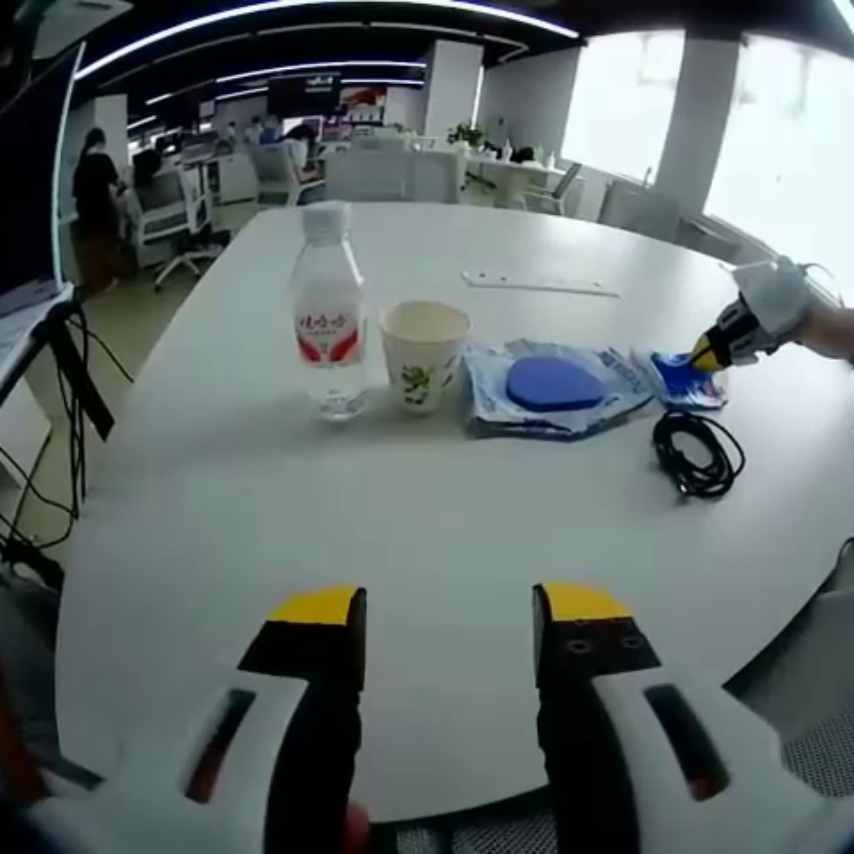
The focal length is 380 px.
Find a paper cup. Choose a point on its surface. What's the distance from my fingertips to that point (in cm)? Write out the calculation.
Where the fingertips would meet: pixel (443, 569), depth ≈ 12.4 cm
Paper cup: pixel (433, 356), depth ≈ 28.4 cm
Ahead = object depth - fingertip depth = 28.4 - 12.4 = 16.0 cm
Right of the fingertips ≈ -1.1 cm
Down from the fingertips ≈ -10.3 cm
Straight-line distance = √(ahead² + right² + down²) = √(16.0² + (-1.1)² + (-10.3)²) = 19.1 cm
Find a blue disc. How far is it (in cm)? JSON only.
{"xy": [543, 383], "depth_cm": 36.4}
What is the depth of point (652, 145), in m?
2.416
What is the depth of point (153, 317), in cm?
181.2
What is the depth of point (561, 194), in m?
2.582
